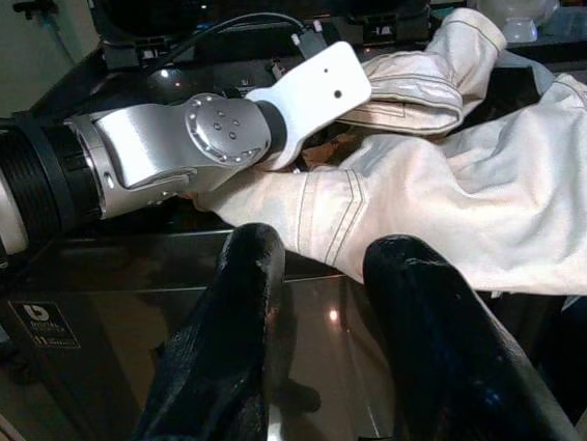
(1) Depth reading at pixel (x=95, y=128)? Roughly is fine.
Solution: Its depth is about 215 mm.
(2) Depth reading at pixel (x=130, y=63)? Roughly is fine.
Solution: Its depth is about 694 mm.
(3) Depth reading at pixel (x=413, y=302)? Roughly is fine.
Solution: Its depth is about 74 mm.
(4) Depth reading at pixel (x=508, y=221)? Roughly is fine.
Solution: Its depth is about 255 mm.
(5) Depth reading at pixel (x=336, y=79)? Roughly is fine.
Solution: Its depth is about 273 mm.
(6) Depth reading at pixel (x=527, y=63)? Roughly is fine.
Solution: Its depth is about 350 mm.
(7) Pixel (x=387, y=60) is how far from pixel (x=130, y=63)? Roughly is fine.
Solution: Roughly 524 mm in a straight line.
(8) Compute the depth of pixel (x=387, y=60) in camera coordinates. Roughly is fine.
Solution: Approximately 322 mm.
